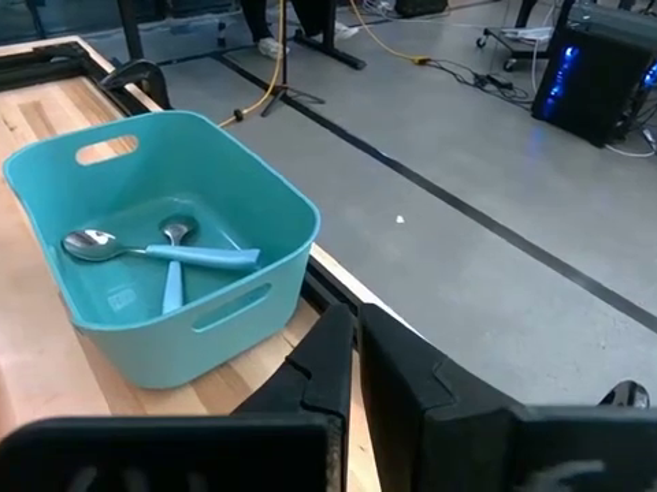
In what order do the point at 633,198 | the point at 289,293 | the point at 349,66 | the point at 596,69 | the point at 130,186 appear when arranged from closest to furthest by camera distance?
1. the point at 289,293
2. the point at 130,186
3. the point at 633,198
4. the point at 596,69
5. the point at 349,66

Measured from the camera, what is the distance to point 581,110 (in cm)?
242.1

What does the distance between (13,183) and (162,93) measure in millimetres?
332

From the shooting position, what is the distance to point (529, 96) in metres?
2.820

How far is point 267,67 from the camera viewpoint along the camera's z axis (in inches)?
118.04

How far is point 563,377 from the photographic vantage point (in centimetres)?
127.5

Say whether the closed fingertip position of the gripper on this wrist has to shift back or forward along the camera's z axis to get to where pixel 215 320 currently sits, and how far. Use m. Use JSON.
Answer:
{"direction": "forward", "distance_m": 0.146}

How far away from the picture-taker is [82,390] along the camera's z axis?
256 millimetres

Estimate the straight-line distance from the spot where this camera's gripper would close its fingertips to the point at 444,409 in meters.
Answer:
0.051

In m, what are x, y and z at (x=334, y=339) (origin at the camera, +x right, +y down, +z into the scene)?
(0.001, 0.017, 0.082)

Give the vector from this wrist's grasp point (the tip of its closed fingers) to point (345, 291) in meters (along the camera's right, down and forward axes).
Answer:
(0.004, 0.012, 0.192)

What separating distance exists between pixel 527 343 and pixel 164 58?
9.538ft

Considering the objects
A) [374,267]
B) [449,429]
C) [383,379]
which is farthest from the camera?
[374,267]

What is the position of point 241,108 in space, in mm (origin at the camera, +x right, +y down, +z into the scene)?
(-494, -780, 2510)

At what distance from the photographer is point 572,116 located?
8.090ft

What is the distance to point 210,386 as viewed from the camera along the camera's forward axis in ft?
0.865

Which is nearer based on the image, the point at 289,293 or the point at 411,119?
the point at 289,293

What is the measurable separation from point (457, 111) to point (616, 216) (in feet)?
3.578

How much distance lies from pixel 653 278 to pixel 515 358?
0.722 metres

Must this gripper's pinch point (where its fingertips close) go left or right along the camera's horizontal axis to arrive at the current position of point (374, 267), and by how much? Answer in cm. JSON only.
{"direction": "right", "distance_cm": 15.4}

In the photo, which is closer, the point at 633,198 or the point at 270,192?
the point at 270,192

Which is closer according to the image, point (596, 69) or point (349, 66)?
point (596, 69)

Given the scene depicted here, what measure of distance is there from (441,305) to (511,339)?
0.230 m

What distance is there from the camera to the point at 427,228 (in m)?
1.766

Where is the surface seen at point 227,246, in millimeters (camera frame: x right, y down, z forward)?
(-79, 1, 349)

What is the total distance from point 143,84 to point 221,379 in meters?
0.456

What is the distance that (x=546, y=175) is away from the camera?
2.127 meters
